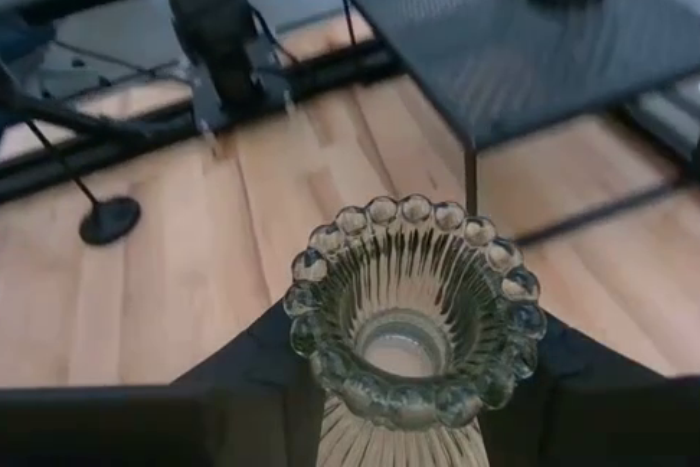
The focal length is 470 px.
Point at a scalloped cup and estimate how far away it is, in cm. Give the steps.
Pixel: (415, 313)
Edge pixels: (337, 394), (493, 228)
Span in pixels = √((493 - 337)² + (394 - 228)²) = 228 px
True span ≈ 3.8 cm
Depth = focal length · true span / span in pixels = 470 · 3.8 / 228 = 7.8 cm
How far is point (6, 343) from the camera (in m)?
0.431
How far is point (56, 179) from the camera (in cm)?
57.9
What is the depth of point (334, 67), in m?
0.622
